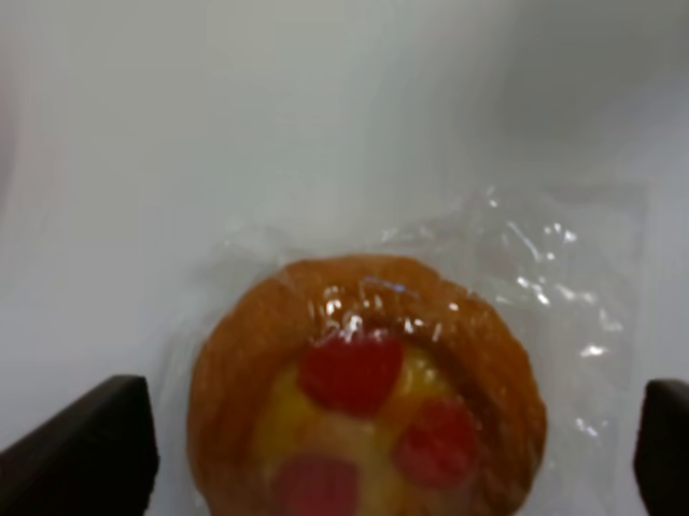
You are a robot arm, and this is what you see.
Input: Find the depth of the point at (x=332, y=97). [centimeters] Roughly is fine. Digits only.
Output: 18
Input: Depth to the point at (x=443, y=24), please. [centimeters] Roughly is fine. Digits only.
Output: 17
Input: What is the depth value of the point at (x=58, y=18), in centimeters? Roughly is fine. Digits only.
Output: 18
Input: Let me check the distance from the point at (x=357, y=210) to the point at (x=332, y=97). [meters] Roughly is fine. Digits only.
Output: 0.03
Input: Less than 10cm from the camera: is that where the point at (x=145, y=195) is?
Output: No.
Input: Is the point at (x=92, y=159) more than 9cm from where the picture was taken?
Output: Yes.
